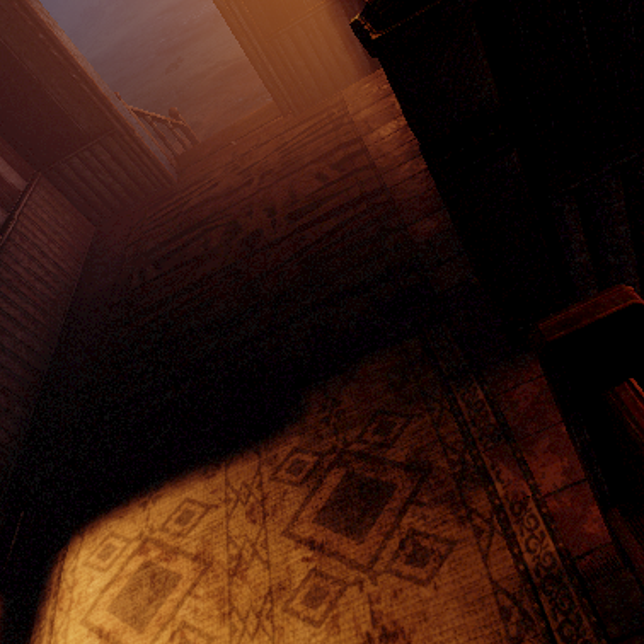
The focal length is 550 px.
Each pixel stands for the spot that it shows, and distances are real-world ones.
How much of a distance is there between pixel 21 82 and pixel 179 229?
2096 mm

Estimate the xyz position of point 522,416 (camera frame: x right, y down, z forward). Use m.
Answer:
(0.89, 0.41, 2.45)

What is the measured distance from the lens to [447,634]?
6.83 feet

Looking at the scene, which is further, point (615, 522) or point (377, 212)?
point (377, 212)

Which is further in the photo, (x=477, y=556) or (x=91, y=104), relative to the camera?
(x=91, y=104)

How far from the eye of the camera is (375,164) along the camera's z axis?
4.32 metres

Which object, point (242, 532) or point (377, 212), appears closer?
point (242, 532)

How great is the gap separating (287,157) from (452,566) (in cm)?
393

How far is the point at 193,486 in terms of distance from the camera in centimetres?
310

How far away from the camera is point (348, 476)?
267 centimetres

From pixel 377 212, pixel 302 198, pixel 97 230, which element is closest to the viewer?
pixel 377 212

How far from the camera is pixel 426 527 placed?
2343mm

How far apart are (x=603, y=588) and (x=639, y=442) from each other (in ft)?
3.71

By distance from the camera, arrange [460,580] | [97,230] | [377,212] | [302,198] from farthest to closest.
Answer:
[97,230]
[302,198]
[377,212]
[460,580]

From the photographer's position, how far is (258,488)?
288 cm

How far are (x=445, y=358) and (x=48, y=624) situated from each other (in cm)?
241

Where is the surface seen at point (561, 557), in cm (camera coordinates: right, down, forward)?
(87, 84, 205)

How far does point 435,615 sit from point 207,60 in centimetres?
1317

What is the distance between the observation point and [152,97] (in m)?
12.6

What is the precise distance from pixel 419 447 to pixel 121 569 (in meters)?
1.66

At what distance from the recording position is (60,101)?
5303 millimetres

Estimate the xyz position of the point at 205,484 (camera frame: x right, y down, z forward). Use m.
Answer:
(-0.61, 0.84, 3.07)

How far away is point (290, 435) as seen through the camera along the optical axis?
2.99m
